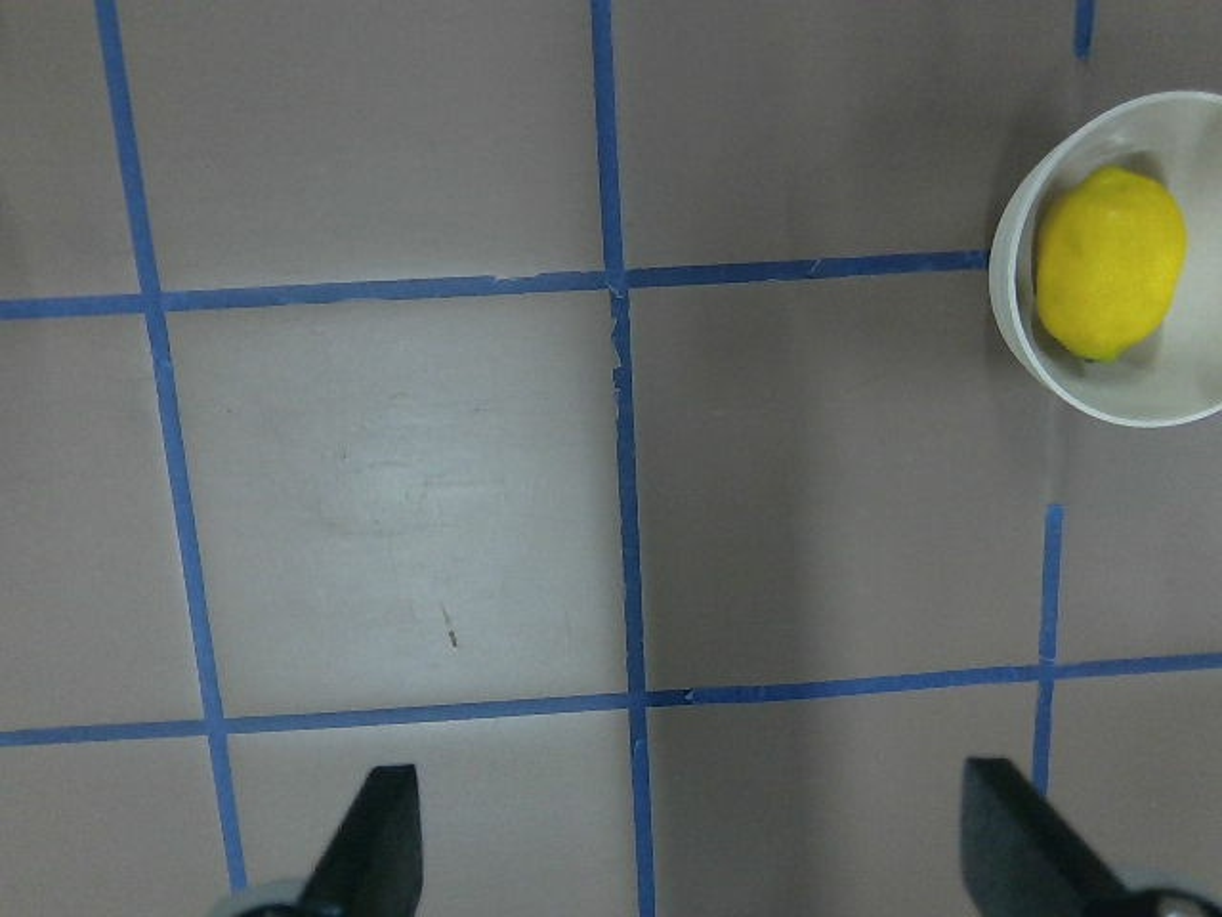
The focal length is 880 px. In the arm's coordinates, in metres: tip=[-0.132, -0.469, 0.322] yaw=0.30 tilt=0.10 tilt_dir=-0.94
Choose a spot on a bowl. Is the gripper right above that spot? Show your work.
Bowl: pixel (1165, 134)
Spot straight below the gripper: (618, 446)
Offset right in the image ~ 0.265 m
Offset up in the image ~ 0.155 m
Image right, in the arm's axes = (cos(yaw), sin(yaw)) = (cos(0.30), sin(0.30)) = (0.955, 0.296)
Image up, in the arm's axes = (-sin(yaw), cos(yaw)) = (-0.296, 0.955)
Move = offset right * image right + offset up * image up = 0.265 * (0.955, 0.296) + 0.155 * (-0.296, 0.955) = (0.207, 0.226) m
Target = tip + move = (-0.132, -0.469) + (0.207, 0.226) = (0.075, -0.243) m
Length of the move = sqrt(0.207**2 + 0.226**2) = 0.306 m
Lined up (within 0.02 m)? 0.306 >= 0.02, so no
